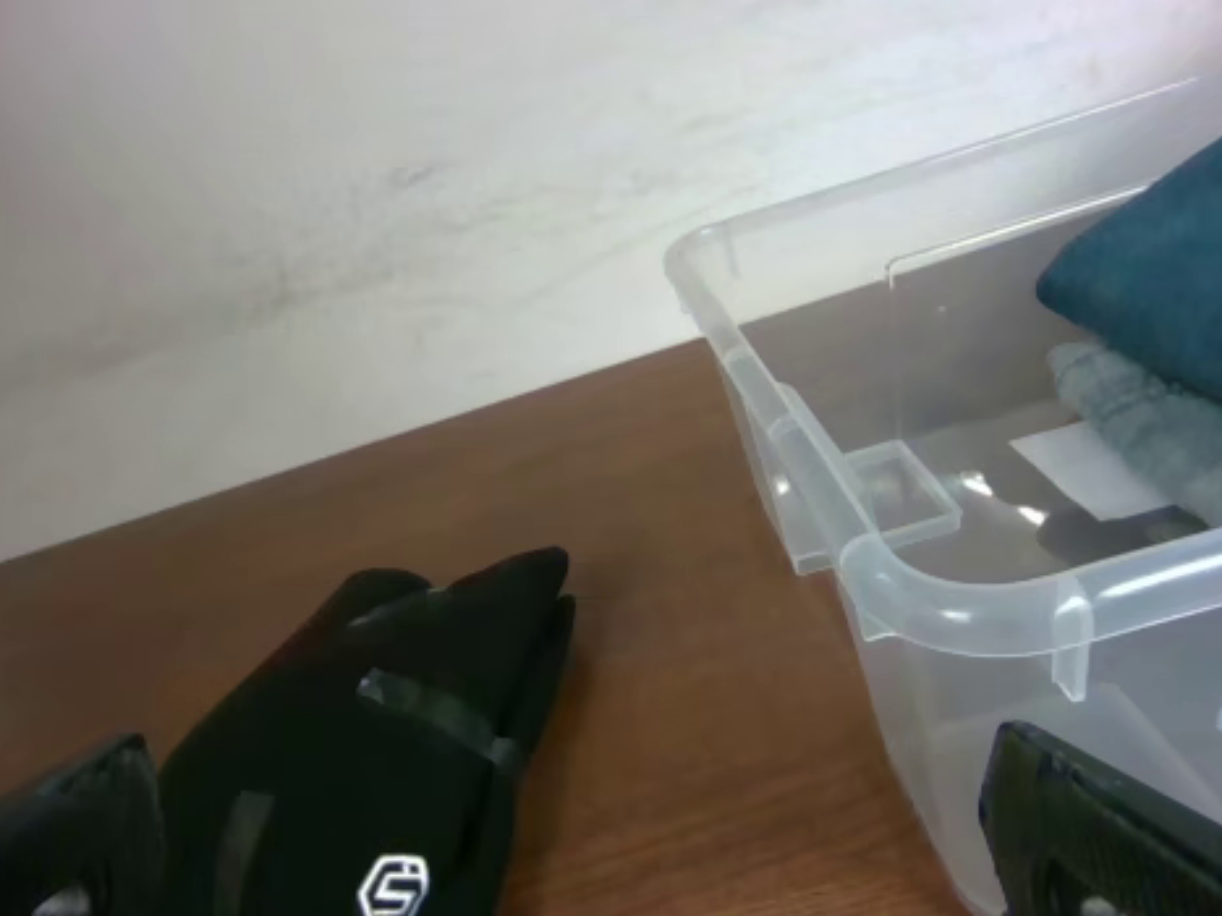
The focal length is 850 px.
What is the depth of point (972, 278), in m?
0.387
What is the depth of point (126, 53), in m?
0.506
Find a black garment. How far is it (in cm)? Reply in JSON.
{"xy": [341, 775], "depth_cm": 27.1}
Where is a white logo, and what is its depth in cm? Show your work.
Pixel: (393, 891)
Opposite edges: (359, 897), (425, 897)
Span in the image = 425 − 359 = 66 px
Physical span ≈ 1.9 cm
Distance = focal length × physical span ÷ span in the image = 850 × 1.9 ÷ 66 = 24.5 cm
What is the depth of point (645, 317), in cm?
61.3
